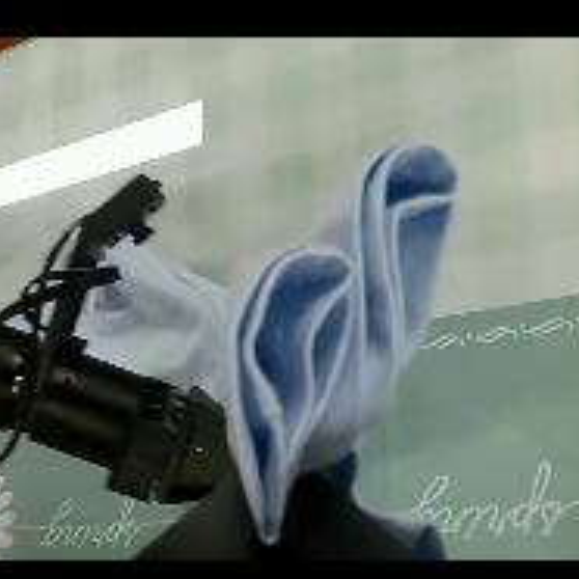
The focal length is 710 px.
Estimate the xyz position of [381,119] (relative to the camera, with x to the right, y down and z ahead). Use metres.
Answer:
(0.070, -0.129, 0.558)

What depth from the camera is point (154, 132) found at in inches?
25.58

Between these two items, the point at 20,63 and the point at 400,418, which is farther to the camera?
the point at 20,63

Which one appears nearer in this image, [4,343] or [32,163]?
[4,343]

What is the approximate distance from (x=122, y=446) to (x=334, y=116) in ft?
1.020

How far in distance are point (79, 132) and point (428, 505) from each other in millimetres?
473

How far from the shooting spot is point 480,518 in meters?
0.450

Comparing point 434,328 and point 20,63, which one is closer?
point 434,328

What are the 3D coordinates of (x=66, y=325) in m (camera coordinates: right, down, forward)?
(-0.134, 0.021, 0.425)

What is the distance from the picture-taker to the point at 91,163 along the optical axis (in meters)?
0.671

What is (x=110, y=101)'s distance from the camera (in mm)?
685

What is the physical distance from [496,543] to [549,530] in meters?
0.033

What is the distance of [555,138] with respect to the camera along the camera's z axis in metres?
0.496

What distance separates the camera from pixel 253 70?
62.3 centimetres

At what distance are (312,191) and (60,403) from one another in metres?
0.258

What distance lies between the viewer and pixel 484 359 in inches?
18.72

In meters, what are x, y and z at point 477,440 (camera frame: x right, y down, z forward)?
(0.123, 0.098, 0.464)

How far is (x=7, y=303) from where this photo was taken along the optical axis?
66.7 cm

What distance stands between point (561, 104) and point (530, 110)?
0.020 m

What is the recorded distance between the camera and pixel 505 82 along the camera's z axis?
1.722 ft

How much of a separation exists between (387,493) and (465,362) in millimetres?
103
